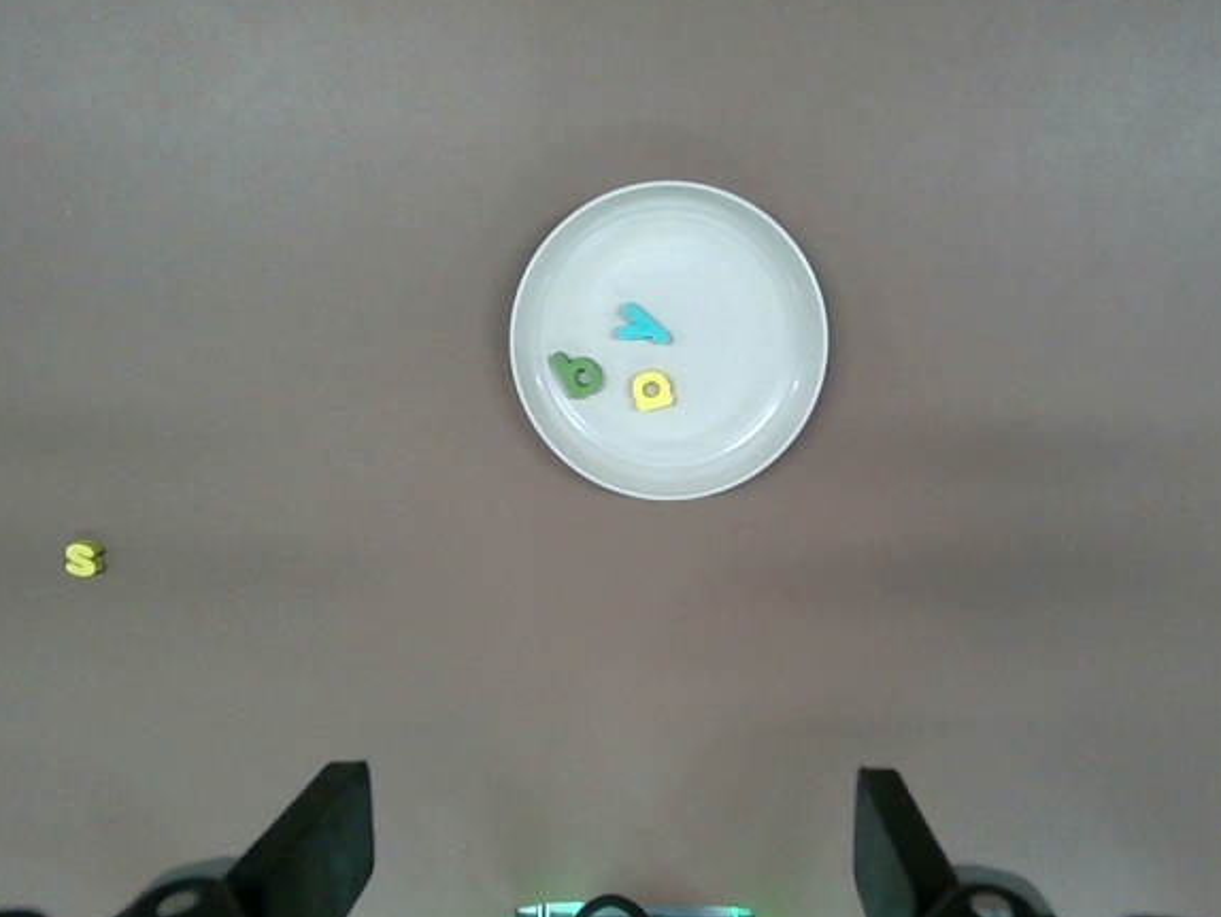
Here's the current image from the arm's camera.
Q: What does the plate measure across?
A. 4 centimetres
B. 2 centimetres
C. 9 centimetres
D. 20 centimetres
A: D
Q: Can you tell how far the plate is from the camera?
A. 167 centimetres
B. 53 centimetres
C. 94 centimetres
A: B
